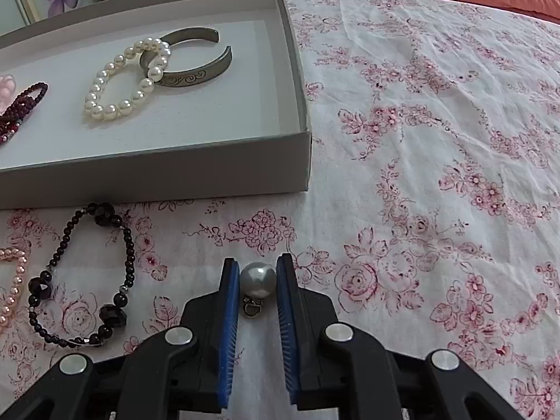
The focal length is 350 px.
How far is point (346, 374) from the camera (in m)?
0.07
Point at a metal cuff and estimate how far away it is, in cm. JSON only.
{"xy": [175, 79], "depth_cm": 20.8}
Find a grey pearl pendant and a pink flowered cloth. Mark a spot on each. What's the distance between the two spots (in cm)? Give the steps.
Grey pearl pendant: pixel (257, 279), depth: about 12.2 cm
Pink flowered cloth: pixel (503, 205), depth: about 13.7 cm
Offset in the image plane: about 12.1 cm
Depth offset = 13.7 - 12.2 = 1.5 cm
Straight-line distance = sqrt(offset in the image plane^2 + depth offset^2) = sqrt(12.1^2 + 1.5^2) = 12.2 cm
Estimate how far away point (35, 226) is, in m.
0.15
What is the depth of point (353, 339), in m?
0.08
